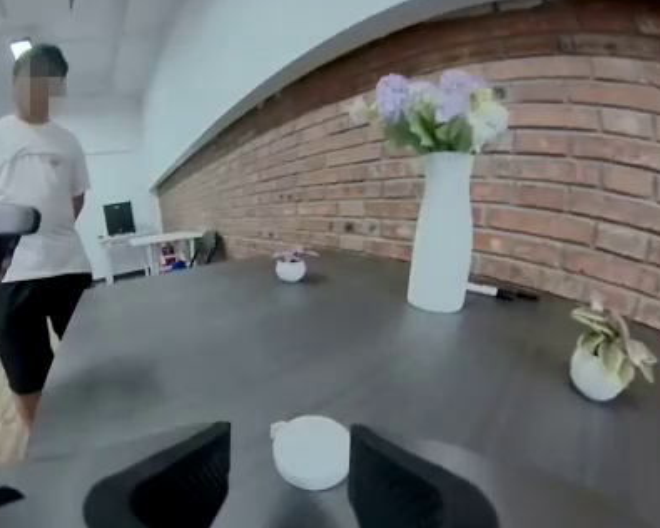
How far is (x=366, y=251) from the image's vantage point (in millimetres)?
839

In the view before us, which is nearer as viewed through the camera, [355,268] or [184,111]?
[355,268]

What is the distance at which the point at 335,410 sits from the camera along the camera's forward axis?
177 millimetres

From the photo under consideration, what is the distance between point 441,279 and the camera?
0.375 metres

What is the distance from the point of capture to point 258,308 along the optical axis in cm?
38.4

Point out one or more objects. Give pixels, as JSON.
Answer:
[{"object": "tape measure", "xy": [313, 453]}]

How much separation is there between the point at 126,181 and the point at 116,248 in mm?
1065

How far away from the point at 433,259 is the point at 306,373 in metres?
0.262

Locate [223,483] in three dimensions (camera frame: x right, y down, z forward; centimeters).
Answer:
(-3.9, 8.4, 6.9)

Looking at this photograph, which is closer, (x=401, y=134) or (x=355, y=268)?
(x=401, y=134)

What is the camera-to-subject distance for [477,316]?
0.366m

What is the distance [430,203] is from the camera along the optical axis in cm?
38.0

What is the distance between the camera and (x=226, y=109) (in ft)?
3.651

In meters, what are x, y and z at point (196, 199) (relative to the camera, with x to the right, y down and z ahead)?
(-1.153, -0.601, 2.033)

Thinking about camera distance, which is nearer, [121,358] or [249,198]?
[121,358]

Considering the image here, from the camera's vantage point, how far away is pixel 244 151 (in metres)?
1.300

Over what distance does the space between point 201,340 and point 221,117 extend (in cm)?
132.0

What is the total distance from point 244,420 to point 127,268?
13.950ft
